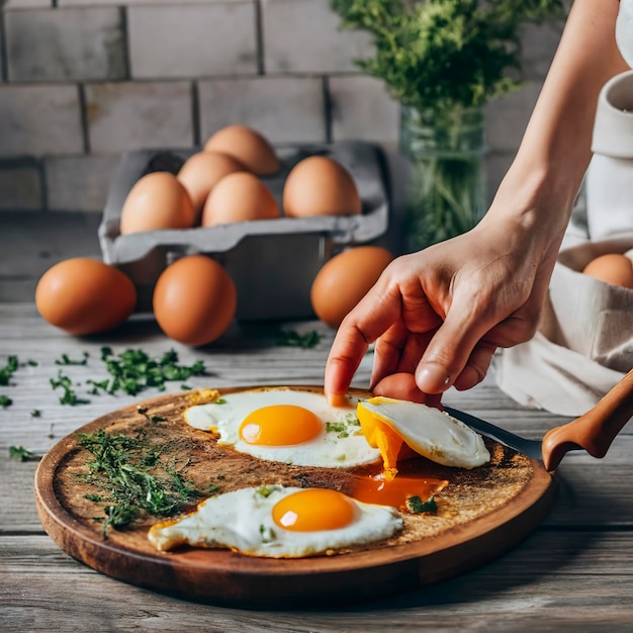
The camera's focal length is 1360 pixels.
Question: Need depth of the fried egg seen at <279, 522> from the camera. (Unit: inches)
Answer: Somewhere near 25.0 in.

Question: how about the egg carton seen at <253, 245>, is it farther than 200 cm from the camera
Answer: no

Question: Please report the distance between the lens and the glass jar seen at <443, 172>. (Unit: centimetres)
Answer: I'd say 104.1 cm.

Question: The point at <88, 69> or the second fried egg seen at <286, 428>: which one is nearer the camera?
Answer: That would be the second fried egg seen at <286, 428>.

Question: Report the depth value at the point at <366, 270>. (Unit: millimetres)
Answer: It's 919 mm away.

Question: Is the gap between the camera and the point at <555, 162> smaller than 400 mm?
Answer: no

